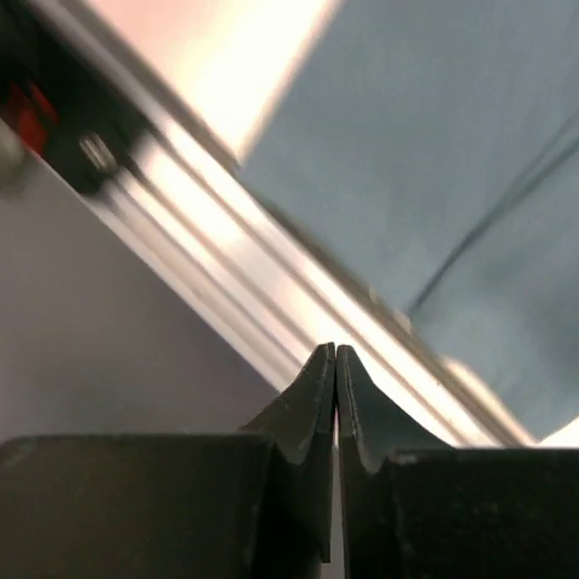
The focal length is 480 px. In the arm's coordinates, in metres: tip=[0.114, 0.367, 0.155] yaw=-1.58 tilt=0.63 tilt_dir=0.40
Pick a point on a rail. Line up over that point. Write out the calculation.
Rail: pixel (294, 302)
Going straight down, the gripper lands at: (406, 256)
Gap right in the image ≈ -0.072 m
Gap up in the image ≈ -0.036 m
Image right, in the arm's axes = (cos(yaw), sin(yaw)) = (cos(-1.58), sin(-1.58)) = (-0.009, -1.000)
Image up, in the arm's axes = (-sin(yaw), cos(yaw)) = (1.000, -0.009)
Move = gap right * image right + gap up * image up = -0.072 * (-0.009, -1.000) + (-0.036) * (1.000, -0.009) = (-0.035, 0.072) m
Target = tip + move = (0.114, 0.367) + (-0.035, 0.072) = (0.079, 0.439) m
Length of the move = sqrt((-0.035)^2 + 0.072^2) = 0.080 m
Already lined up (within 0.02 m)? 0.080 >= 0.02, so no
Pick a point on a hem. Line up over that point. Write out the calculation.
Hem: pixel (361, 262)
Going straight down, the gripper lands at: (406, 256)
Gap right in the image ≈ -0.028 m
Gap up in the image ≈ -0.005 m
Image right, in the arm's axes = (cos(yaw), sin(yaw)) = (cos(-1.58), sin(-1.58)) = (-0.009, -1.000)
Image up, in the arm's axes = (-sin(yaw), cos(yaw)) = (1.000, -0.009)
Move = gap right * image right + gap up * image up = -0.028 * (-0.009, -1.000) + (-0.005) * (1.000, -0.009) = (-0.005, 0.028) m
Target = tip + move = (0.114, 0.367) + (-0.005, 0.028) = (0.109, 0.395) m
Length of the move = sqrt((-0.005)^2 + 0.028^2) = 0.028 m
Already lined up (within 0.02 m)? 0.028 >= 0.02, so no
